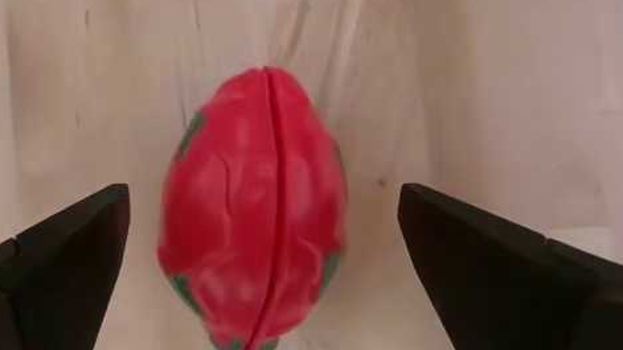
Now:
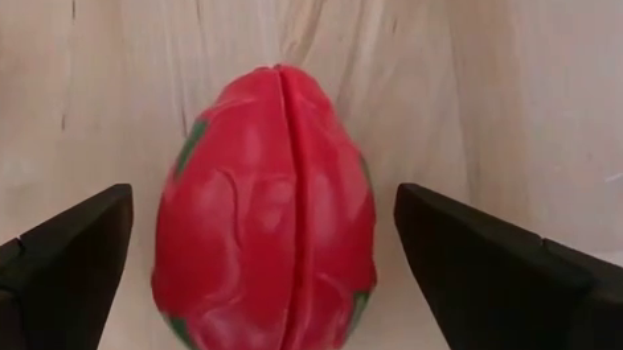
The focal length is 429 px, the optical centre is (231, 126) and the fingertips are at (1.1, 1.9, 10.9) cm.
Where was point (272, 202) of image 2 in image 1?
[258, 179]
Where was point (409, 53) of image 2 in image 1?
[381, 56]
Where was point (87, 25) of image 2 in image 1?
[100, 33]
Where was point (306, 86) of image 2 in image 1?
[288, 84]
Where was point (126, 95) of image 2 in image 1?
[133, 92]
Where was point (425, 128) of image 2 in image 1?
[394, 121]
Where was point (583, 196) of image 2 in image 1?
[531, 181]
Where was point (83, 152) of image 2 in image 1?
[96, 143]
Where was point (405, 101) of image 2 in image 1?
[377, 97]
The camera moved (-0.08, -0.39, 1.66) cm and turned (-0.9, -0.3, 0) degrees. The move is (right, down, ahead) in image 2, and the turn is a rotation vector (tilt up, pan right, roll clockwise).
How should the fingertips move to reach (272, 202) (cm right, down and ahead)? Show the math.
In image 1: (258, 179)
Lens distortion: small
With the camera's turn undone = (258, 179) rotated by (0.9, 0.3, 0) degrees = (260, 172)
Parallax in y = 172 - 202 = -30 px
Pixels from centre = 172 - 126 = 46 px
Depth = (focal length * move down - pixels from centre * move ahead) / parallax = (429 * (-0.39) - 46 * 1.66) / (-30) = (-167.31 - 76.36) / (-30) = -243.67 / (-30) = 8.1 cm
Right of the camera = (x - centre x) * depth / focal length = (272 - 231) * 8.1 / 429 = 0.8 cm
Down from the camera = (y - centre y) * depth / focal length = (202 - 126) * 8.1 / 429 = 1.4 cm
From the fingertips = (right, down, depth) - fingertips = (0.8, 1.4, 8.1) - (1.1, 1.9, 10.9) = (-0.3, -0.5, -2.8) cm
Between the fingers? maybe
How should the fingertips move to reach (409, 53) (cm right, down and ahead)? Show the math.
In image 1: (381, 56)
Lens distortion: small
With the camera's turn undone = (381, 56) rotated by (0.9, 0.3, 0) degrees = (384, 49)
Parallax in x = 384 - 409 = -25 px
Pixels from centre = 384 - 231 = 153 px
Depth = (focal length * move right - pixels from centre * move ahead) / parallax = (429 * (-0.08) - 153 * 1.66) / (-25) = (-34.32 - 253.98) / (-25) = -288.3 / (-25) = 11.5 cm
Right of the camera = (x - centre x) * depth / focal length = (409 - 231) * 11.5 / 429 = 4.8 cm
Down from the camera = (y - centre y) * depth / focal length = (53 - 126) * 11.5 / 429 = -2.0 cm
From the fingertips = (right, down, depth) - fingertips = (4.8, -2.0, 11.5) - (1.1, 1.9, 10.9) = (3.7, -3.9, 0.6) cm
Between the fingers? no
